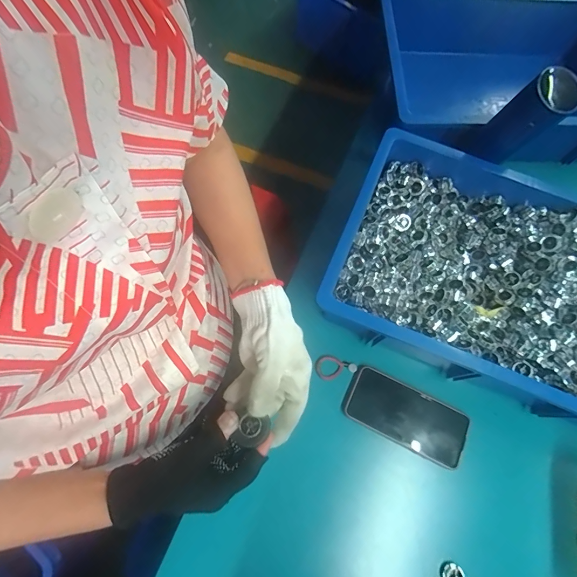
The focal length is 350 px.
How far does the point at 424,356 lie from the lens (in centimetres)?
54.1

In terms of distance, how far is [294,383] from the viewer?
1.222 feet

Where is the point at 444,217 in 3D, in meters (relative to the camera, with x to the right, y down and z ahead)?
(0.263, -0.121, 0.599)

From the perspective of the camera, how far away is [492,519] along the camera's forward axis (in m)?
0.49

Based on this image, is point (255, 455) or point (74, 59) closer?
point (74, 59)

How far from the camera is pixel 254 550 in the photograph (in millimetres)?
490

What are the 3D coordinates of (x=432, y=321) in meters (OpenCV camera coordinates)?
(0.198, 0.045, 0.487)

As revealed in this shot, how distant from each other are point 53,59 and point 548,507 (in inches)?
28.60

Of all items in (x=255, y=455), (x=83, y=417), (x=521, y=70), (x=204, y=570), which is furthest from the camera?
(x=521, y=70)

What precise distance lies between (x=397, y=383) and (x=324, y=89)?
1861 millimetres

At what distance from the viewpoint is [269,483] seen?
530 millimetres

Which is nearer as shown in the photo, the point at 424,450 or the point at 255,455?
the point at 255,455

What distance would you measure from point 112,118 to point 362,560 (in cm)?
56.9

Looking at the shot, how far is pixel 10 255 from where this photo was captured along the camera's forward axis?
0.18m

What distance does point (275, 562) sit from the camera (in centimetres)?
48.2

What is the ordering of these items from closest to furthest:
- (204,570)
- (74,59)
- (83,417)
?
(74,59) → (83,417) → (204,570)

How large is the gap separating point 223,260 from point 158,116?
17.9 cm

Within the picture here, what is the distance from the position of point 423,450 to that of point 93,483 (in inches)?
16.03

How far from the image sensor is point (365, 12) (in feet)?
5.14

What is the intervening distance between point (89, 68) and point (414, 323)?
0.44 metres

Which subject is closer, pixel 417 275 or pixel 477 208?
pixel 417 275

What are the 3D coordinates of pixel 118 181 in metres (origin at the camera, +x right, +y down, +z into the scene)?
(-0.103, -0.064, 0.214)

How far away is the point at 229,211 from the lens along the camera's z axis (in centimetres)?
37.8
